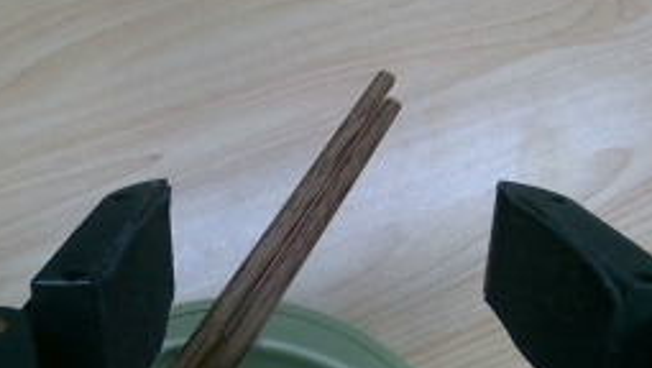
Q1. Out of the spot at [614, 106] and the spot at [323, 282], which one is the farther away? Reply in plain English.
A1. Of the spot at [614, 106] and the spot at [323, 282], the one with the larger depth is the spot at [614, 106].

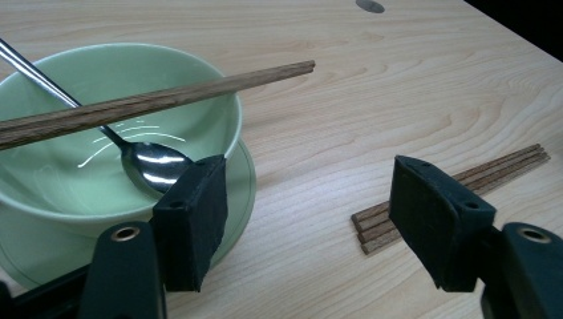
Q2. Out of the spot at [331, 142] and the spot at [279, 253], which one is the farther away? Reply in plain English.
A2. Of the spot at [331, 142] and the spot at [279, 253], the one with the larger depth is the spot at [331, 142].

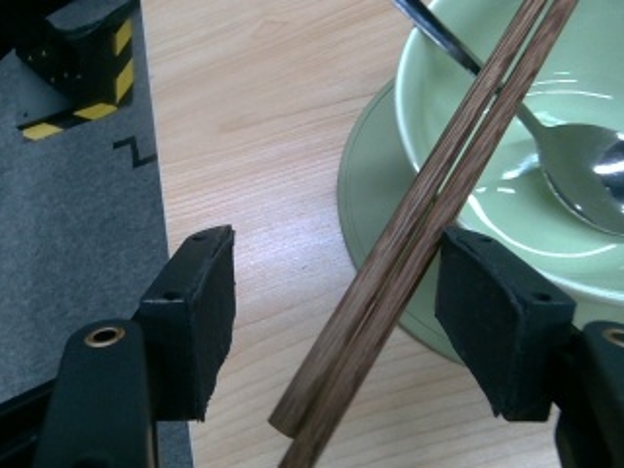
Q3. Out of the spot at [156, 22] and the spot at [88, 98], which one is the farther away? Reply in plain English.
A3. Of the spot at [156, 22] and the spot at [88, 98], the one with the larger depth is the spot at [88, 98].

